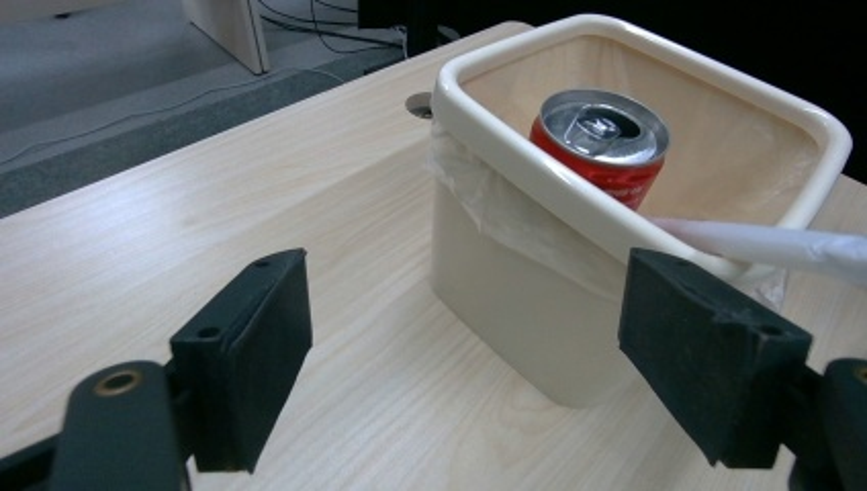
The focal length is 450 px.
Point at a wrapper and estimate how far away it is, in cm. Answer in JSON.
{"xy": [778, 246], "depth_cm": 12.8}
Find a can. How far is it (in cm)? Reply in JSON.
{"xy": [602, 140], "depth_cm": 18.0}
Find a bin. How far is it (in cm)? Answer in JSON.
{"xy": [532, 307], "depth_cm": 22.6}
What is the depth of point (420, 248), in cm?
33.3
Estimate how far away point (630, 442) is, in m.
0.25
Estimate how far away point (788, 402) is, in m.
0.07
